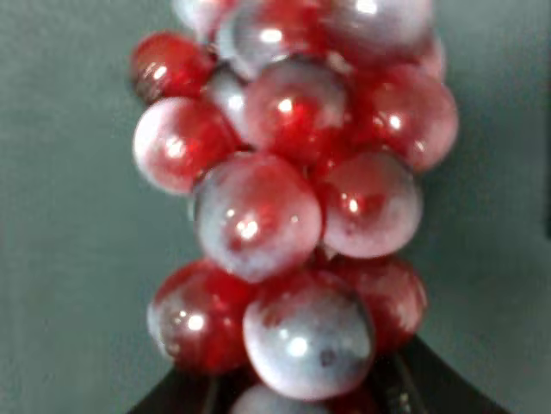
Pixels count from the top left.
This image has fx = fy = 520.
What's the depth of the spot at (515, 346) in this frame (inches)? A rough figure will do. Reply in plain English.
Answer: It's about 11 inches away.
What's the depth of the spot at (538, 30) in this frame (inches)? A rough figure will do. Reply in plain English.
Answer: It's about 9 inches away.
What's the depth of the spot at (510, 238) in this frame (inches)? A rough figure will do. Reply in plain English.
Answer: It's about 10 inches away.
